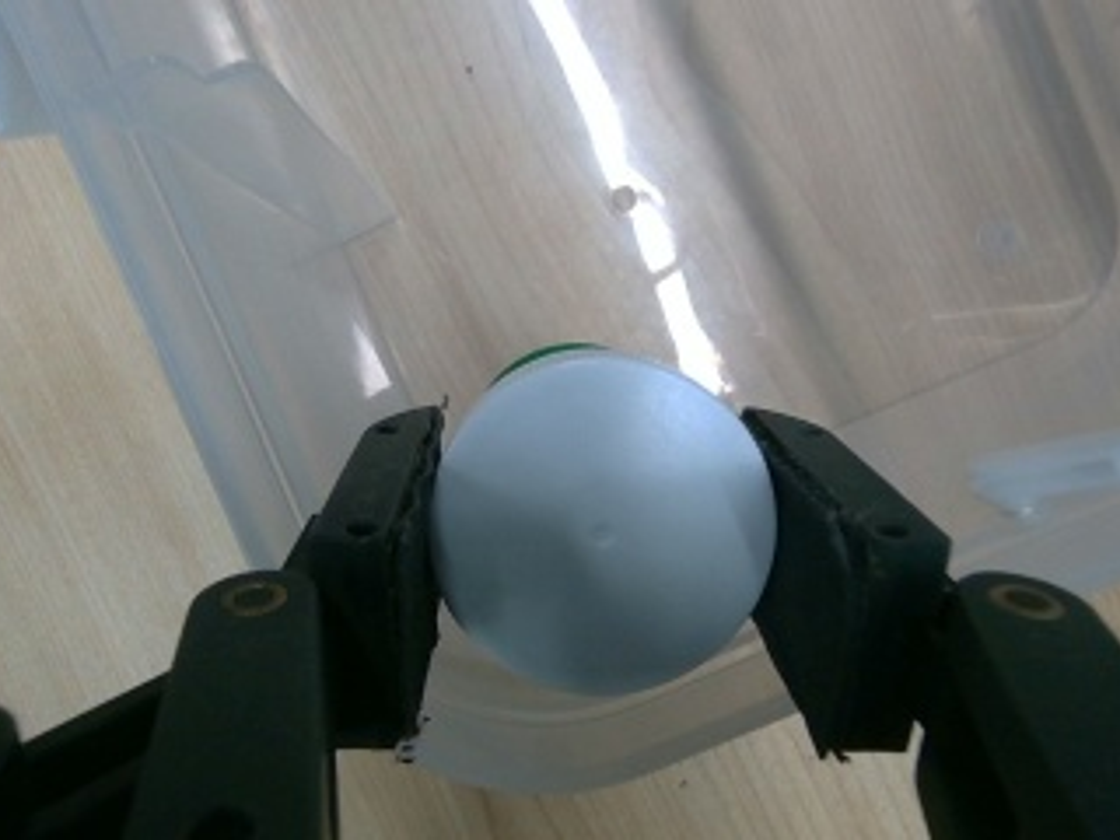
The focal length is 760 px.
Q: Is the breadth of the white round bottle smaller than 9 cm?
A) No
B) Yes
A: B
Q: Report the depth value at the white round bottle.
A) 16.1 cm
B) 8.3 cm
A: B
